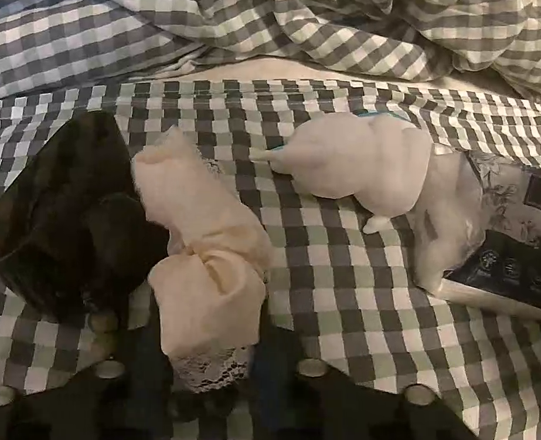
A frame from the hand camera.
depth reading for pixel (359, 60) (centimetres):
23.8
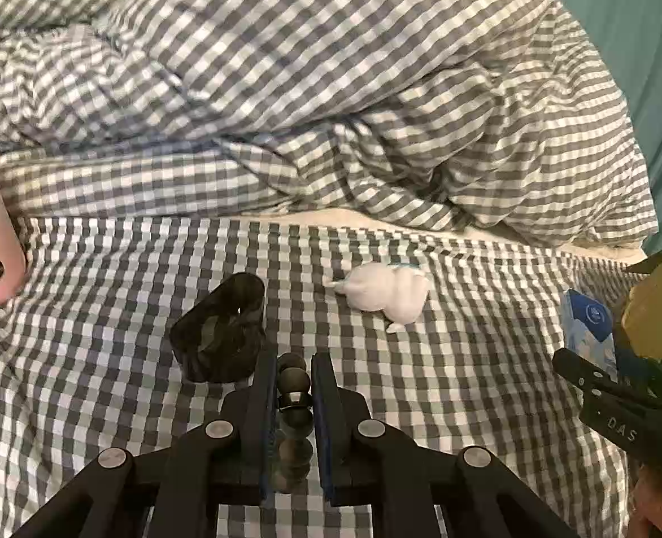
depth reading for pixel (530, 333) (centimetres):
29.9
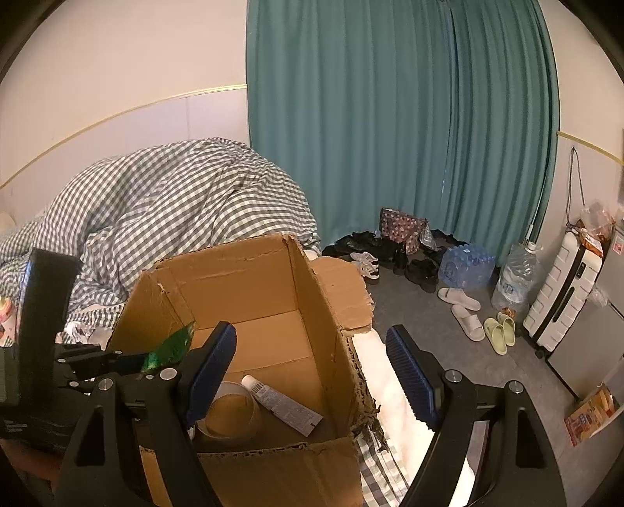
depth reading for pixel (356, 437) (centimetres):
11.2
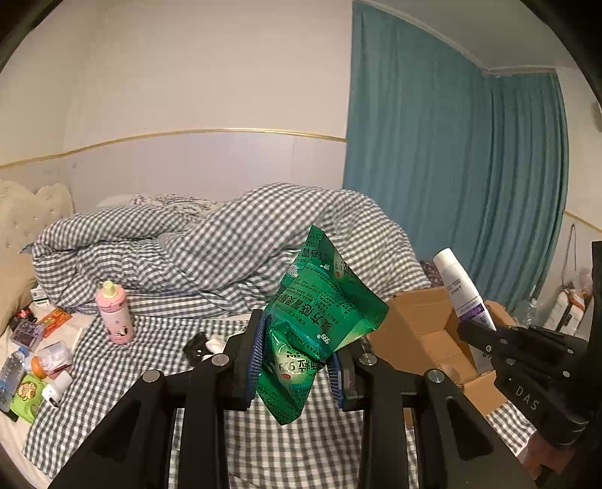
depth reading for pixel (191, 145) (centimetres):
117.4
